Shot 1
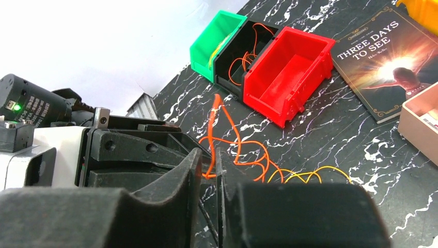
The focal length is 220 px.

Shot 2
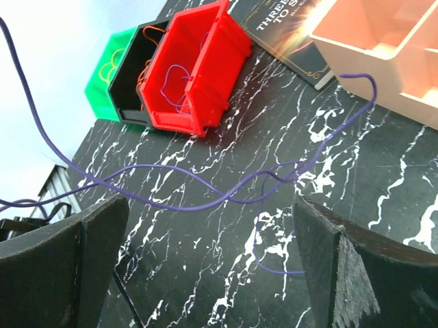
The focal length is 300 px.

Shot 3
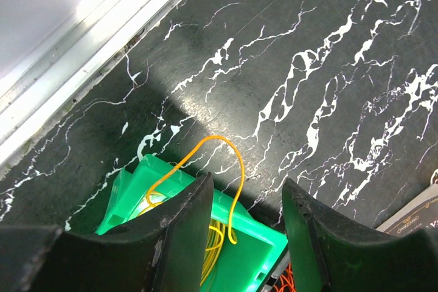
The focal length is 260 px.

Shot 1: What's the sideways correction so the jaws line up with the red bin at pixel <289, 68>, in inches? 6.9 in right.
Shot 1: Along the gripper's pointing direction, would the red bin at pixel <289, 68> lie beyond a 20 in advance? No.
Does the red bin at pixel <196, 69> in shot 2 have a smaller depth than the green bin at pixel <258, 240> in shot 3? No.
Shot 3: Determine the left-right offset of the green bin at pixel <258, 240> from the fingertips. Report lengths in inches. 0.4 in right.
